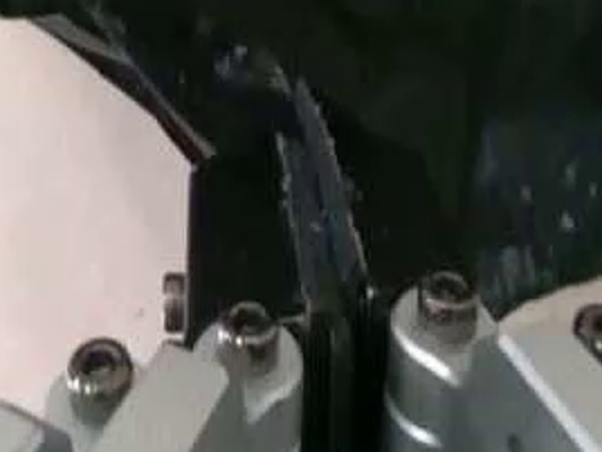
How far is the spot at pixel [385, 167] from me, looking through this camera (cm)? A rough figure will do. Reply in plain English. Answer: The z-distance from the camera to the spot at pixel [385, 167] is 13 cm.
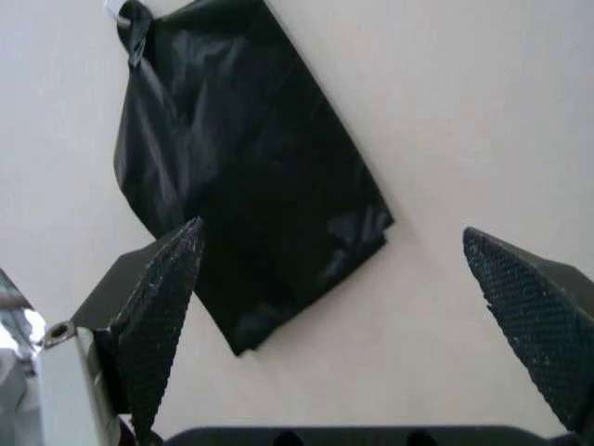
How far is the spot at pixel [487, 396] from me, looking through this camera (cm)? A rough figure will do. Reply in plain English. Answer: The z-distance from the camera to the spot at pixel [487, 396] is 47 cm.
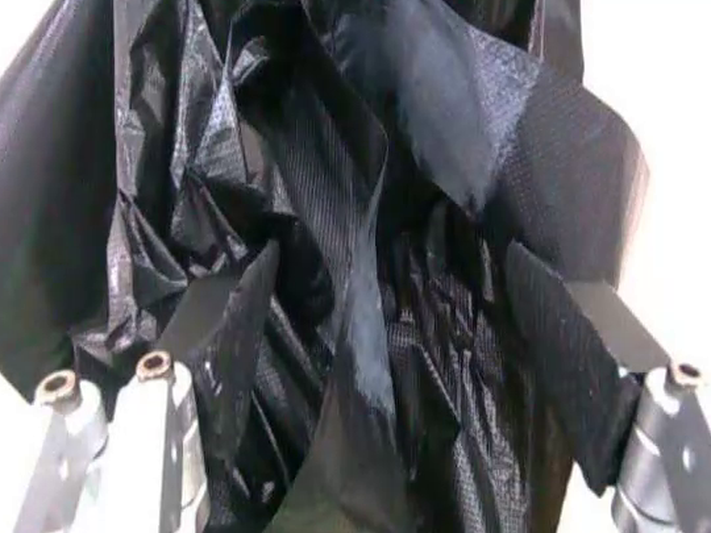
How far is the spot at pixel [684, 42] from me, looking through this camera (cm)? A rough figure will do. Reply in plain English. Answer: The z-distance from the camera to the spot at pixel [684, 42] is 25 cm.
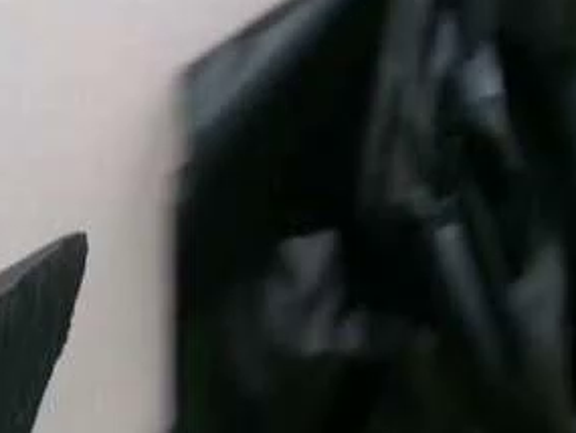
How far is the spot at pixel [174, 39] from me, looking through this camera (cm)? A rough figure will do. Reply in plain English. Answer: The z-distance from the camera to the spot at pixel [174, 39] is 29 cm.
